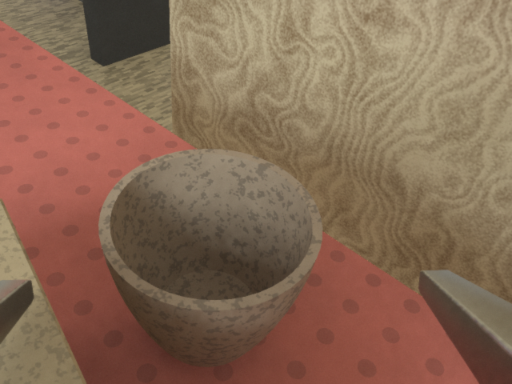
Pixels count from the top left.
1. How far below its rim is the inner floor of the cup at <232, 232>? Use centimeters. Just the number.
6.7
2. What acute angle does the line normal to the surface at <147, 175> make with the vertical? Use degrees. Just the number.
87
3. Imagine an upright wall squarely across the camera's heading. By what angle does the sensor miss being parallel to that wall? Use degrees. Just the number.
42
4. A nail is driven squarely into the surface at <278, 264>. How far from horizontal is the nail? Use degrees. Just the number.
15
